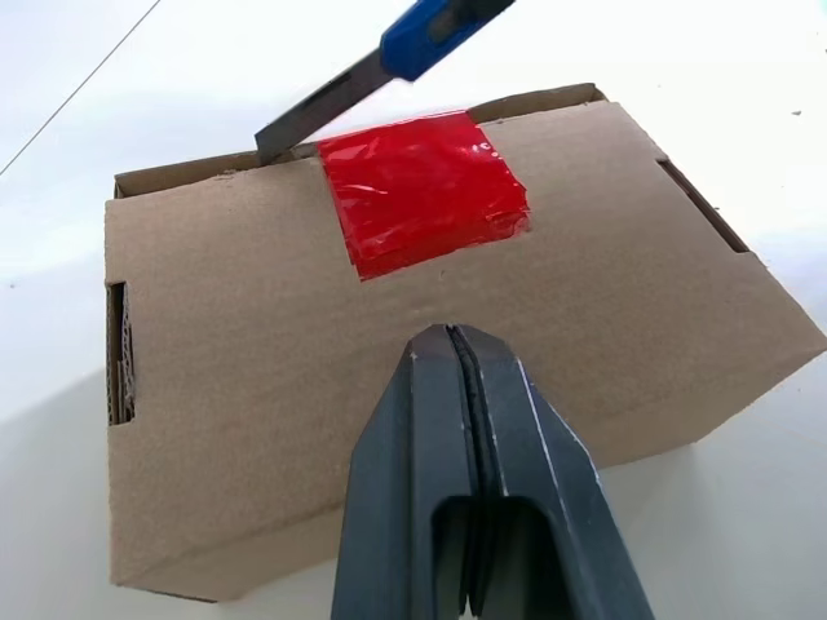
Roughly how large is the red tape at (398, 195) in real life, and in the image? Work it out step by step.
True span: about 4.5 cm
Edge pixels: (338, 212), (506, 165)
Apparent span = sqrt((506 - 338)^2 + (212 - 165)^2) = 174 px
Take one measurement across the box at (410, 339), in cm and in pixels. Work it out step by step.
True span: about 14.1 cm
Edge pixels: (110, 400), (765, 268)
Apparent span = sqrt((765 - 110)^2 + (400 - 268)^2) = 668 px
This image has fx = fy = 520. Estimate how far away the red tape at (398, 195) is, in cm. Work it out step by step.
Depth = focal length * true span / apparent span = 520 * 4.5 / 174 = 13.4 cm
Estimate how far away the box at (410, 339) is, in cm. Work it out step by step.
Depth = focal length * true span / apparent span = 520 * 14.1 / 668 = 11.0 cm
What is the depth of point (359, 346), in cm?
10.3
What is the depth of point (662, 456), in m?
0.146
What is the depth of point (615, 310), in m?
0.110
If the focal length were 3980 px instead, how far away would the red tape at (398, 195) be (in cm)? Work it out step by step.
Depth = focal length * true span / apparent span = 3980 * 4.5 / 174 = 102.9 cm
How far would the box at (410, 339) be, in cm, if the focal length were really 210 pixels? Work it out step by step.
Depth = focal length * true span / apparent span = 210 * 14.1 / 668 = 4.4 cm
